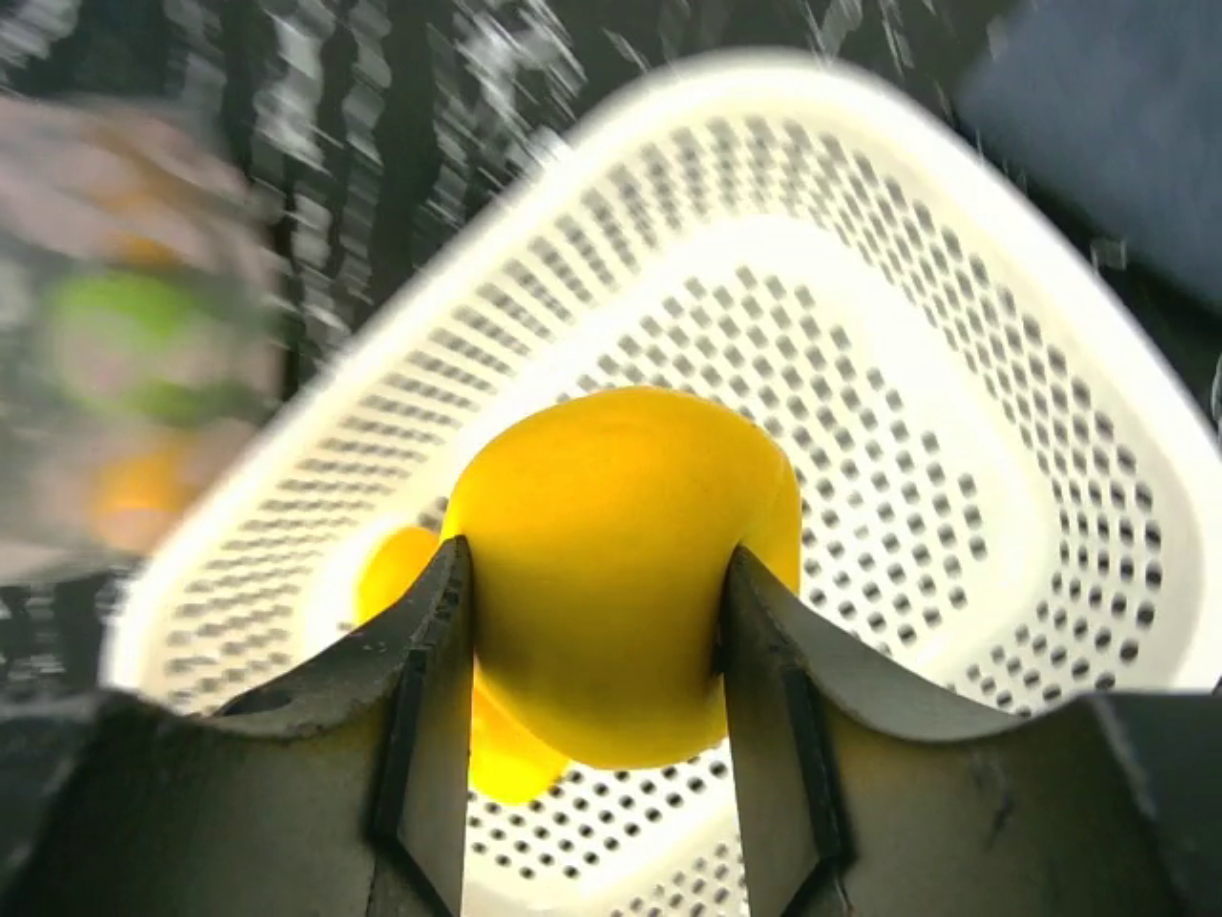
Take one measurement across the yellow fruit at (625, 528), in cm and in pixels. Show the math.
Physical size ≈ 7.0 cm
Edge pixels: (589, 398), (689, 755)
Apparent size = √((689 − 589)² + (755 − 398)²) = 371 px
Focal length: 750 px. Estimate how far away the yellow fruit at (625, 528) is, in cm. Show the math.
Depth = focal length × physical size ÷ apparent size = 750 × 7.0 ÷ 371 = 14.2 cm
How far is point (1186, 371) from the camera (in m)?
0.270
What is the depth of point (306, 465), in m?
0.272
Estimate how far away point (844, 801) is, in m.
0.064
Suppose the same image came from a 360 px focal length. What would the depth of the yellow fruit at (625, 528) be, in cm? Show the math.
Depth = focal length × physical size ÷ apparent size = 360 × 7.0 ÷ 371 = 6.8 cm
